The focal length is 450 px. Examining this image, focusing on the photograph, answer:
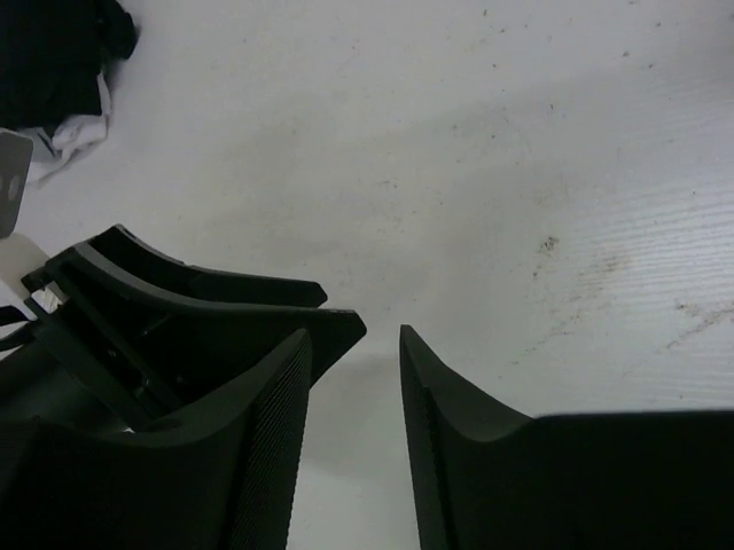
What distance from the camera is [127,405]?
0.552 ft

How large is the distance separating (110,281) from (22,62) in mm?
526

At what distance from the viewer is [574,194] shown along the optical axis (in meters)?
0.242

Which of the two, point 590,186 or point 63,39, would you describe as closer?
point 590,186

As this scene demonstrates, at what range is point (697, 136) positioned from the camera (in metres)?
0.215

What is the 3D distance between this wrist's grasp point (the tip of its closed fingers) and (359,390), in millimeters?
153

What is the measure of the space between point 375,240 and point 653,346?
0.170 meters

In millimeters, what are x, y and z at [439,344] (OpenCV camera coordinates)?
(42, 39, 268)

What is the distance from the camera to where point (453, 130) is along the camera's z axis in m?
0.286

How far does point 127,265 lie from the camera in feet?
0.747

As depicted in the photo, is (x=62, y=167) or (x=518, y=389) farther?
(x=62, y=167)

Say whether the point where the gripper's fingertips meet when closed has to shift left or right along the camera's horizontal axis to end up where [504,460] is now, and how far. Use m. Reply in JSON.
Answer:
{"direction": "right", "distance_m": 0.018}

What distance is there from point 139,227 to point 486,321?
0.371 metres

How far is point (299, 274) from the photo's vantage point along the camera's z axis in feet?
1.097

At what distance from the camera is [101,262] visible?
0.505ft

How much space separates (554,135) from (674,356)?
131 mm

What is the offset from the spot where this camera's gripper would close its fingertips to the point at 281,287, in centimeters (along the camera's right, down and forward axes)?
(-4.6, -1.5, 11.4)

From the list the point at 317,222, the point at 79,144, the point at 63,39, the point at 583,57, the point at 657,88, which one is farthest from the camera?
the point at 79,144

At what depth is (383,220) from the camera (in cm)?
30.3

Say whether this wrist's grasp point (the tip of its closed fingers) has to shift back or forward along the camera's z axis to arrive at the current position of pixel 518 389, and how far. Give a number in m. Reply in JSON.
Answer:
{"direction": "forward", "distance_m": 0.092}

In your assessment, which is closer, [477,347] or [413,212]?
[477,347]

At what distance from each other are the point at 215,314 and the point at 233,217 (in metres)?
0.228

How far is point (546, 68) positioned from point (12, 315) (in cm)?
28.8

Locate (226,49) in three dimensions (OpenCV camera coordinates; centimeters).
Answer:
(-13.6, -22.0, 42.8)

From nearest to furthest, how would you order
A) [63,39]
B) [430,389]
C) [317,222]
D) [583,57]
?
[430,389] < [583,57] < [317,222] < [63,39]

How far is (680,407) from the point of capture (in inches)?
7.98

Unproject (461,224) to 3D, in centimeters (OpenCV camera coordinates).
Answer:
(5.6, -3.3, 27.3)
